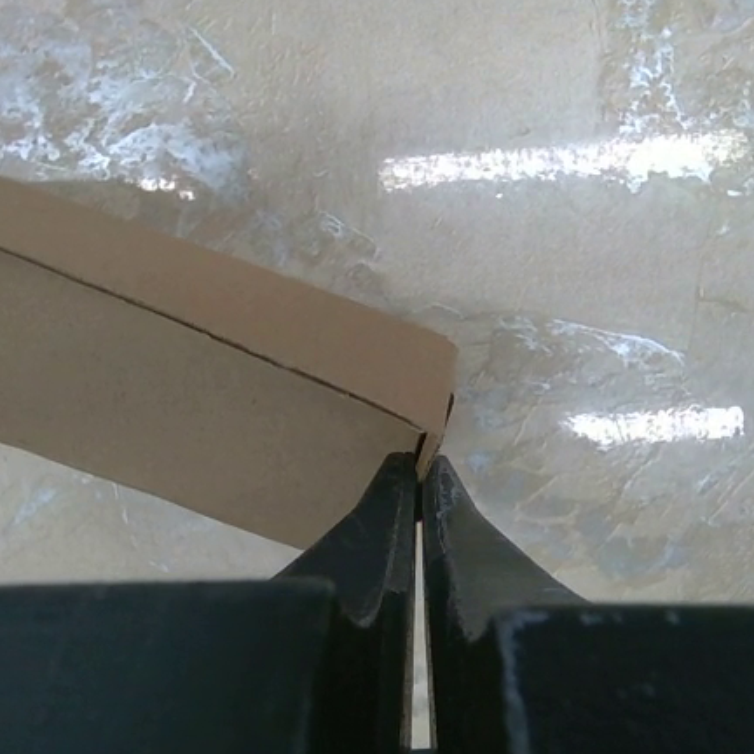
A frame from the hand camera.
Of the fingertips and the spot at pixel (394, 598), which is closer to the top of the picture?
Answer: The fingertips are closer to the top edge than the spot at pixel (394, 598).
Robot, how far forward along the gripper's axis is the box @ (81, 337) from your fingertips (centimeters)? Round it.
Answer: Along where the gripper points, the separation between its tips and the box @ (81, 337) is 3 cm.
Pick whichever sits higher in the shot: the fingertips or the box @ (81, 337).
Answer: The box @ (81, 337) is higher in the shot.
